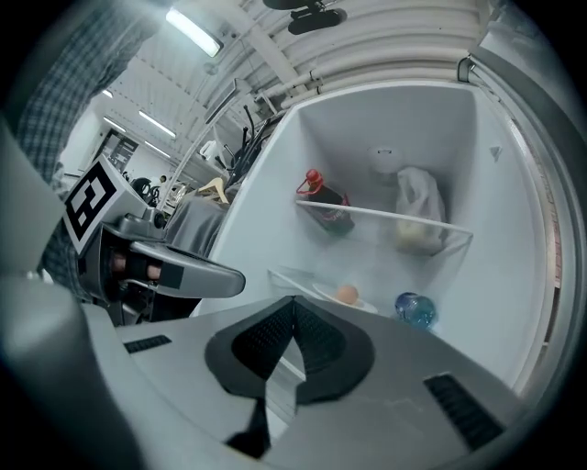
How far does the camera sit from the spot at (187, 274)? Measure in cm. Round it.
9 cm.
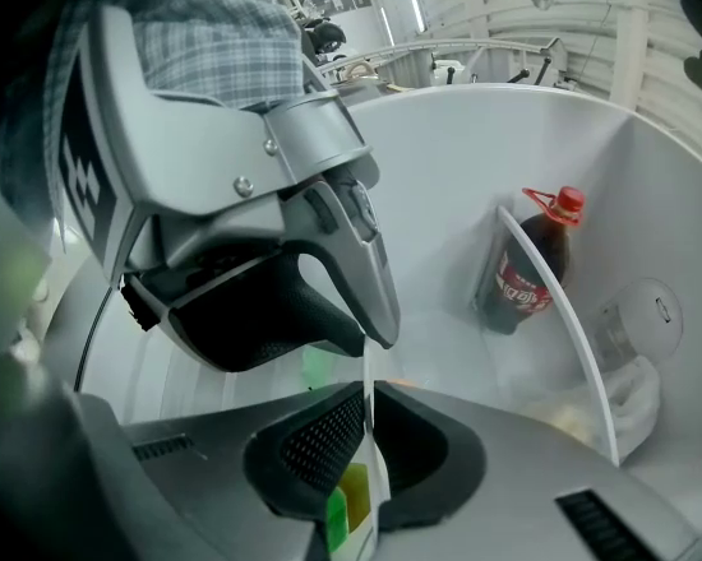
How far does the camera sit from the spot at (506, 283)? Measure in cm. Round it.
23 cm.
